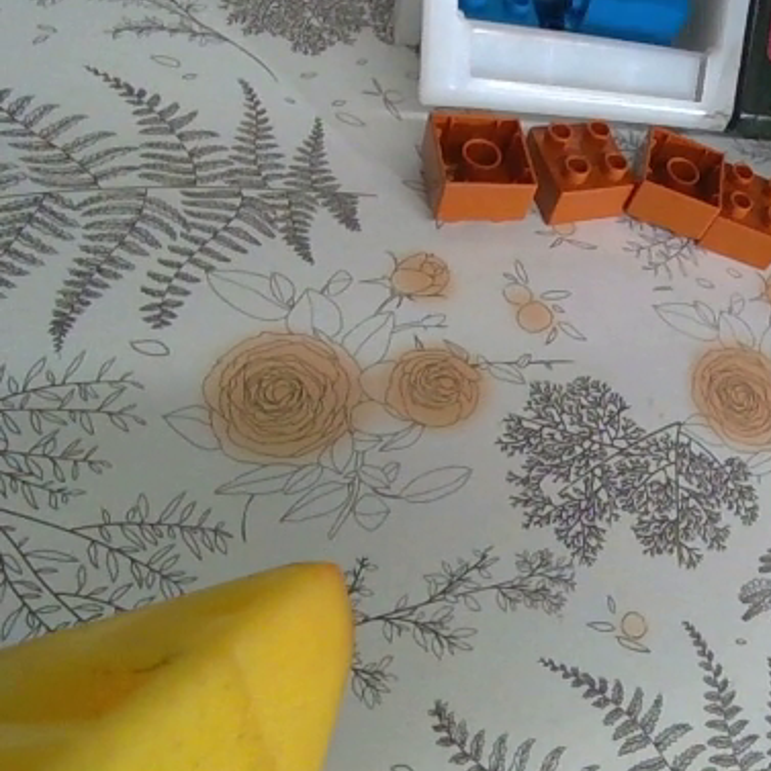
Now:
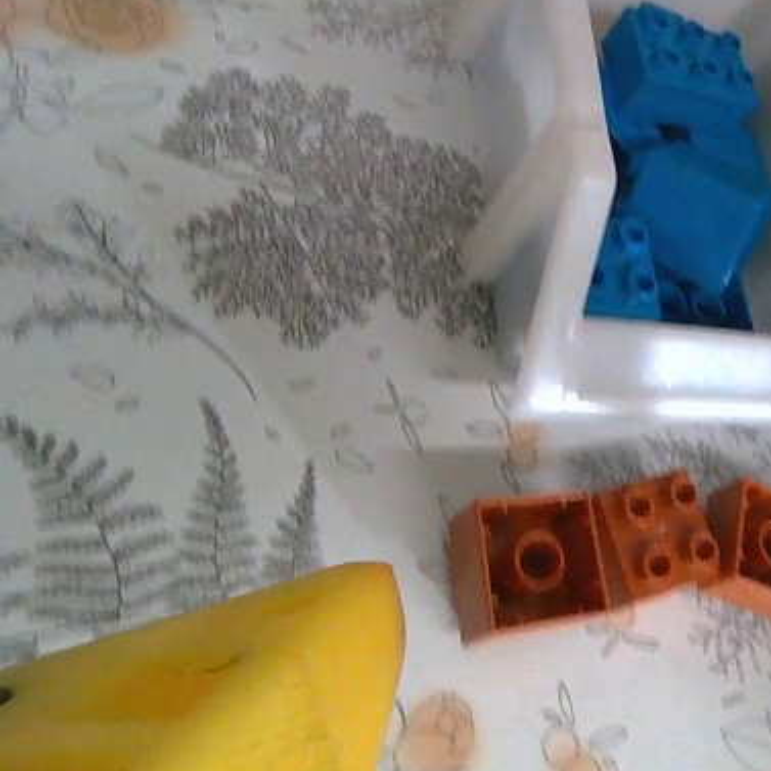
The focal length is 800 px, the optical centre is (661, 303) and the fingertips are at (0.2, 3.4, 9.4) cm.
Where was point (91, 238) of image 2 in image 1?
out of view
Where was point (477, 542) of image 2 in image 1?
[432, 137]
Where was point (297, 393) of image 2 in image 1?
[306, 79]
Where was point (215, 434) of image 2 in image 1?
[250, 97]
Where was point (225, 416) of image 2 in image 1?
[256, 88]
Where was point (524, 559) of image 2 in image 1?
[470, 152]
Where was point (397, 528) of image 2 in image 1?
[386, 160]
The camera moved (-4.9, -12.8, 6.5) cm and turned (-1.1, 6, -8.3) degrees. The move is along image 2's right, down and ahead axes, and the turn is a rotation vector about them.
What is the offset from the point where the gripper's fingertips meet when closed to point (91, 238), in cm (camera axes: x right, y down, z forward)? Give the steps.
In image 1: out of view, so can't triangulate
Depth ≈ 19.2 cm
Right of the camera ≈ -13.9 cm
Down from the camera ≈ -1.6 cm
Offset = (right, down, depth) − fingertips = (-13.9, -1.6, 19.2) − (0.2, 3.4, 9.4) = (-14.1, -5.0, 9.8) cm
Would the fingertips close on that exact spot? no
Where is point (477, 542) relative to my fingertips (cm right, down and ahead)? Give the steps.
In image 1: (432, 137)
Lens distortion: small
Without the rotation = (432, 137) rotated by (1.1, -6, 8.3) degrees = (366, 76)
Shift in y = 76 − 542 = -466 px
Pixels from centre = 76 − 303 = -227 px
Depth = (focal length × move down − pixels from centre × move ahead) / shift = (800 × (-12.8) − (-227) × 6.5) / (-466) = (-10240 − (-1475.5)) / (-466) = -8764.5 / (-466) = 18.8 cm
Right of the camera = (x − centre x) × depth / focal length = (477 − 661) × 18.8 / 800 = -4.3 cm
Down from the camera = (y − centre y) × depth / focal length = (542 − 303) × 18.8 / 800 = 5.6 cm
Offset = (right, down, depth) − fingertips = (-4.3, 5.6, 18.8) − (0.2, 3.4, 9.4) = (-4.5, 2.2, 9.4) cm
Would the fingertips close on that exact spot? no
